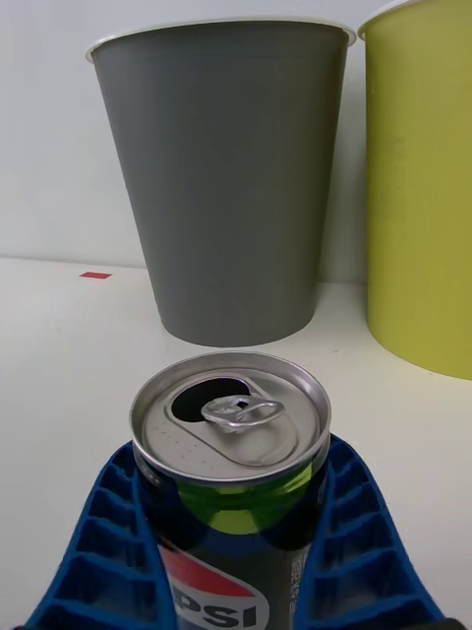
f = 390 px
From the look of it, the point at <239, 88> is 0.234 m from the camera.
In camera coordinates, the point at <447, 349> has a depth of 0.273 m.
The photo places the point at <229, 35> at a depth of 0.217 m.
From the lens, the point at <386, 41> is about 0.225 m away.
